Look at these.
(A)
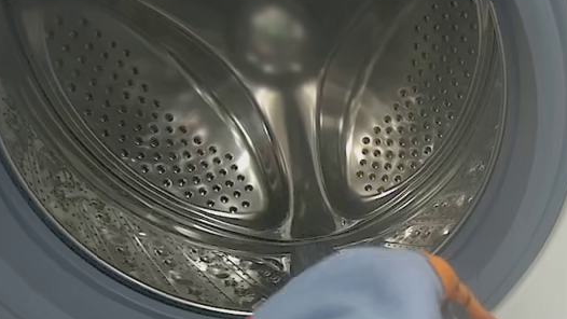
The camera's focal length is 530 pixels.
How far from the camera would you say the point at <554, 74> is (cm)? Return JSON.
{"result_cm": 24.3}
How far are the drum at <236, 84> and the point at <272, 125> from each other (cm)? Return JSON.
{"result_cm": 5.3}
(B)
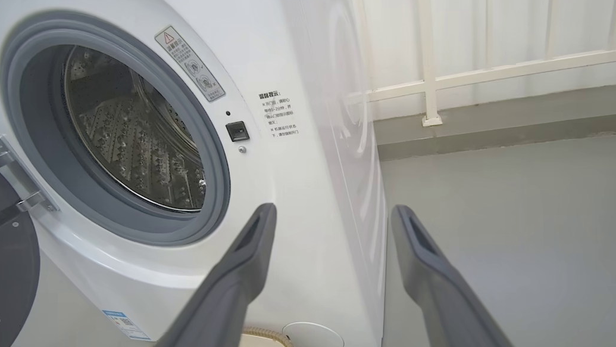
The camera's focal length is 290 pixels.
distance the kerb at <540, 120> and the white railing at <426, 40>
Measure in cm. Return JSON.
{"result_cm": 45.3}
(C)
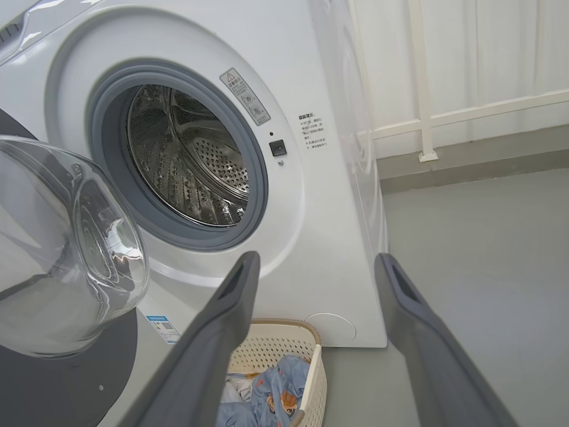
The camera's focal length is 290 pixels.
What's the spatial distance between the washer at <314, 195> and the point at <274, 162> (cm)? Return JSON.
{"result_cm": 7.8}
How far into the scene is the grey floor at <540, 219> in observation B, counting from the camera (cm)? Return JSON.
{"result_cm": 65.2}
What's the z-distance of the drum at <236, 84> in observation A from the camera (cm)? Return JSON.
{"result_cm": 57.6}
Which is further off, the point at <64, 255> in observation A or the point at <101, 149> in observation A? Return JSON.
{"result": "point at <101, 149> in observation A"}
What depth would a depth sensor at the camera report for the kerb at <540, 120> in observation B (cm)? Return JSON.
{"result_cm": 89.2}
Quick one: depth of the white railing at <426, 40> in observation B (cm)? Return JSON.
{"result_cm": 89.5}
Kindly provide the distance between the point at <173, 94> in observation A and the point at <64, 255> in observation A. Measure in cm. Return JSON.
{"result_cm": 27.0}
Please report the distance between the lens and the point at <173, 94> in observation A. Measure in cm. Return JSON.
{"result_cm": 57.6}
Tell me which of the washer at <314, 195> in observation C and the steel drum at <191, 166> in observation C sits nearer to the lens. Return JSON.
{"result": "washer"}
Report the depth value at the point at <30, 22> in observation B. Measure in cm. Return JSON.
{"result_cm": 31.0}
